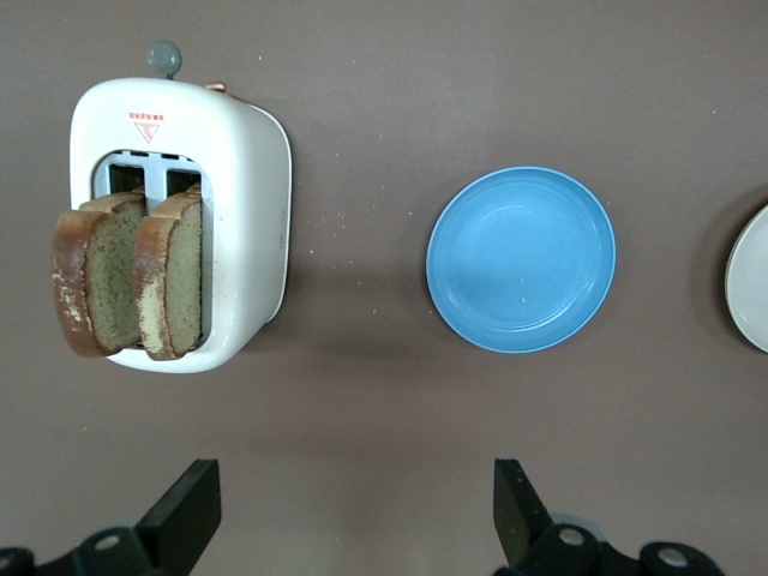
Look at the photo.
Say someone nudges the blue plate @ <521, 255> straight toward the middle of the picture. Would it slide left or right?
left
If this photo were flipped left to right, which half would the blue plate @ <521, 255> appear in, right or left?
left
